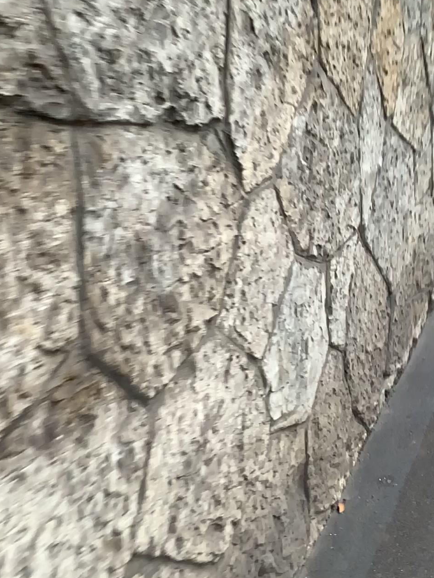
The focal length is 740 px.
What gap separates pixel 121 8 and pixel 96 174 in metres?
0.25

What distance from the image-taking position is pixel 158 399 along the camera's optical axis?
1217mm

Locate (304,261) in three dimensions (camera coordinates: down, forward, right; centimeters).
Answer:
(-7, 177, 21)

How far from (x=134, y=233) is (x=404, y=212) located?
1617mm

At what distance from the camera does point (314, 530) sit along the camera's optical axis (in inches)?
77.1

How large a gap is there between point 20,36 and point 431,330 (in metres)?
2.38

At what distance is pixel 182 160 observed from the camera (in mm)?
1241

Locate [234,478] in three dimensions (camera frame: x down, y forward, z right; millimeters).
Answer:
(376, 1511, 34)

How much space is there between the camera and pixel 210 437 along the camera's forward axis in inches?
55.2

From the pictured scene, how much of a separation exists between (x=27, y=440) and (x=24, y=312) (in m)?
0.17

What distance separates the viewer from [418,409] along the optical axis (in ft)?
8.07

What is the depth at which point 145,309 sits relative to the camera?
116 centimetres

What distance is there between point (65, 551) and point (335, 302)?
3.69 feet

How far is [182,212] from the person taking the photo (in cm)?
125

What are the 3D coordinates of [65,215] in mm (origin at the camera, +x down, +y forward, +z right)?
(-97, 969, -203)

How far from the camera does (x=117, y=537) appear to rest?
3.77 feet

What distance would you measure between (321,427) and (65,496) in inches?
41.2

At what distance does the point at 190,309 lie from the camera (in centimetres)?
129
